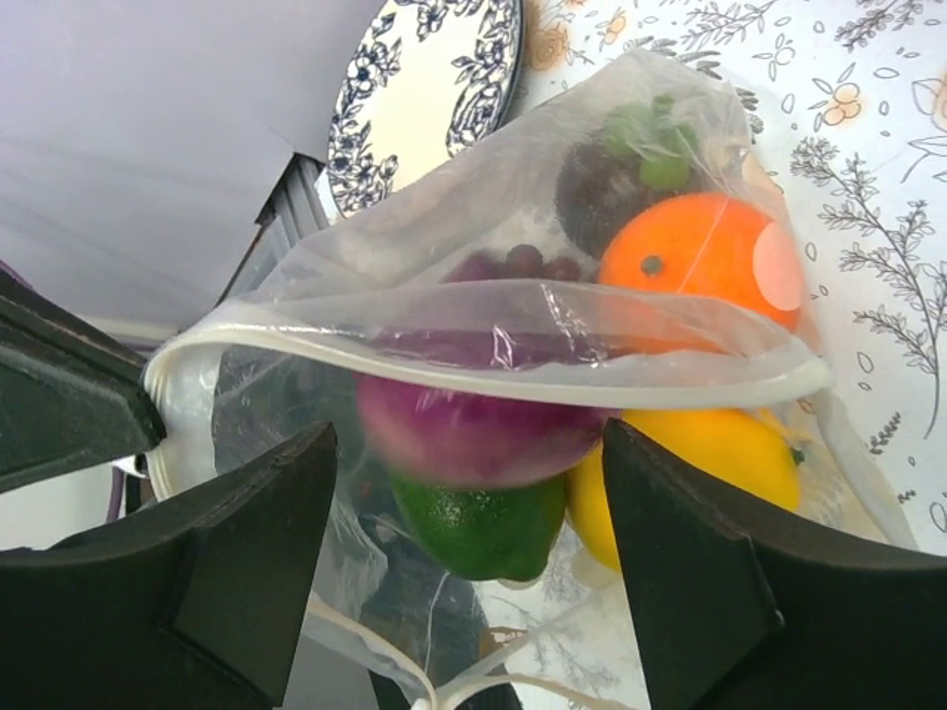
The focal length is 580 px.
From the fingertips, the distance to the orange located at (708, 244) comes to 11.3 centimetres.
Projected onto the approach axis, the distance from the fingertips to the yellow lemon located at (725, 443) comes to 2.3 centimetres.
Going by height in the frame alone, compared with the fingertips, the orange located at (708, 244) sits higher.
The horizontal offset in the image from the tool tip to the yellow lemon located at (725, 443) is 8.6 centimetres right.
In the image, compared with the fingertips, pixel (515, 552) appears lower.
